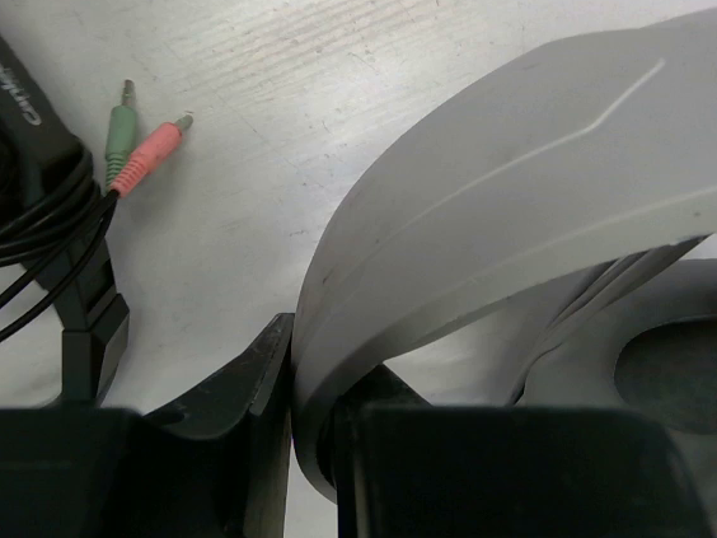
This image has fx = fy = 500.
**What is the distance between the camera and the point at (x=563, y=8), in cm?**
19.1 centimetres

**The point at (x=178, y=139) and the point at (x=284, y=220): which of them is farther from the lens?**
The point at (x=284, y=220)

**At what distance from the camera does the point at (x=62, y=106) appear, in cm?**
16.7 centimetres

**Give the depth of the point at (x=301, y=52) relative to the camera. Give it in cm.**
17.8 centimetres

